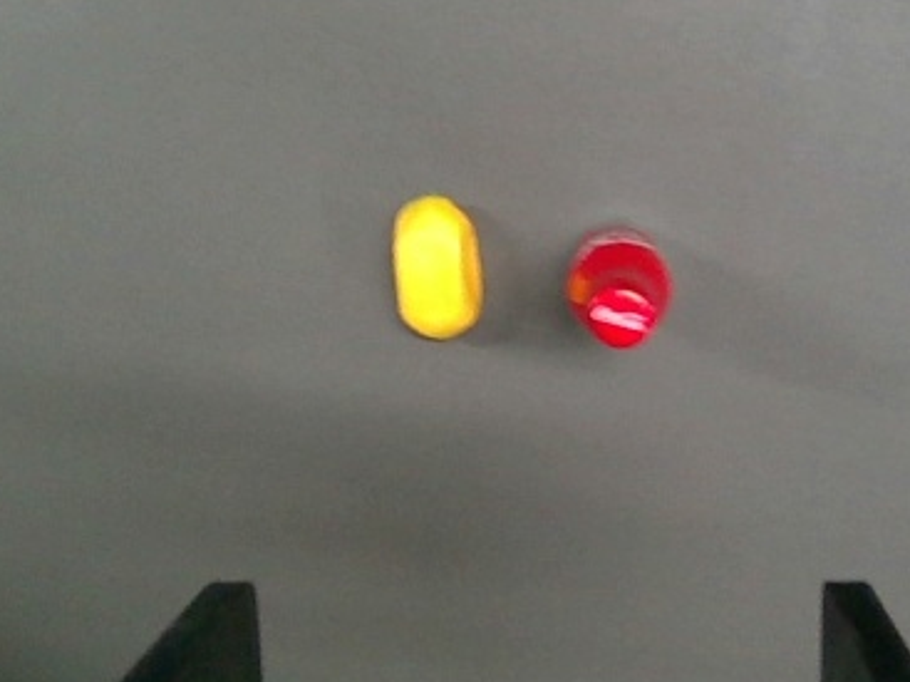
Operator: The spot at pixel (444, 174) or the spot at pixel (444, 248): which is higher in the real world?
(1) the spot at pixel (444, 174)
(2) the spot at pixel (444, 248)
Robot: (2) the spot at pixel (444, 248)
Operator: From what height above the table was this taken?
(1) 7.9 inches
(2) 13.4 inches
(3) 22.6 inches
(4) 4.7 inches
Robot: (3) 22.6 inches
